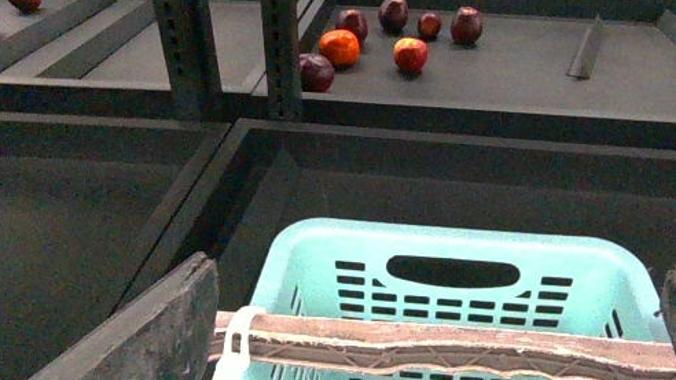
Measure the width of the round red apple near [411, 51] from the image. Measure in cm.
7.6

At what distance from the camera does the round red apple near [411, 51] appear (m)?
1.199

